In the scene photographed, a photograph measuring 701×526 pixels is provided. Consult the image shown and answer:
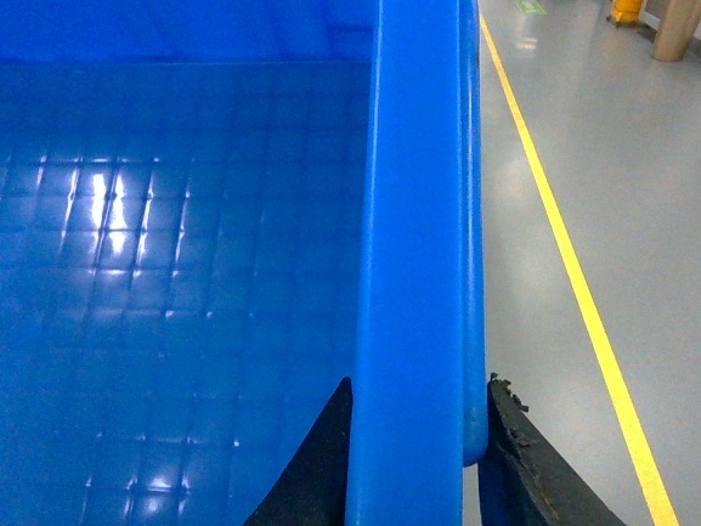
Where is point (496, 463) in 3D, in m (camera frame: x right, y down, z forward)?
(0.025, 0.034, 0.081)

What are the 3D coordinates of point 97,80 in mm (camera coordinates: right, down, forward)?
(-145, -105, 289)

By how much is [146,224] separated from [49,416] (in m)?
0.103

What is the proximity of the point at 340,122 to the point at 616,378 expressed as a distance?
1436 mm

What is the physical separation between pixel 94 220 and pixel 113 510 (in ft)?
0.477

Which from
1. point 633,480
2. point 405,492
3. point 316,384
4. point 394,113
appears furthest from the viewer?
point 633,480

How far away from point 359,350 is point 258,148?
215 mm

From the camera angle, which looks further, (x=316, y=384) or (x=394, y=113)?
(x=316, y=384)

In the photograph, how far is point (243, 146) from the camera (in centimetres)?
26.9

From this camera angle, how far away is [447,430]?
6.8 cm

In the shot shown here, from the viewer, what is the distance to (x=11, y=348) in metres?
0.248

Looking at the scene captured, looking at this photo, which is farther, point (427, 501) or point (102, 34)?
point (102, 34)

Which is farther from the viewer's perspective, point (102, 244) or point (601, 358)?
point (601, 358)

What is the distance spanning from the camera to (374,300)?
74mm

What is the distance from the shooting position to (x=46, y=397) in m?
0.236

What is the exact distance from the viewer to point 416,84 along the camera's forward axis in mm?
86

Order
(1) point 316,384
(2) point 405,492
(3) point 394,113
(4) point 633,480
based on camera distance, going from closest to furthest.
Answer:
1. (2) point 405,492
2. (3) point 394,113
3. (1) point 316,384
4. (4) point 633,480

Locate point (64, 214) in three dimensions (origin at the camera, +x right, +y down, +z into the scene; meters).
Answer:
(-0.153, -0.026, 0.268)

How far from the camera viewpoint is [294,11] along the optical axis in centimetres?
24.0

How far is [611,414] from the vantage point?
1.300 metres

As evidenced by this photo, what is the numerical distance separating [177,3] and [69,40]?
76 mm

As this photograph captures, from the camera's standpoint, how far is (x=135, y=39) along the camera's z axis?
10.61 inches

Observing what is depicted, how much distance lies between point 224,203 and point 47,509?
0.165 m
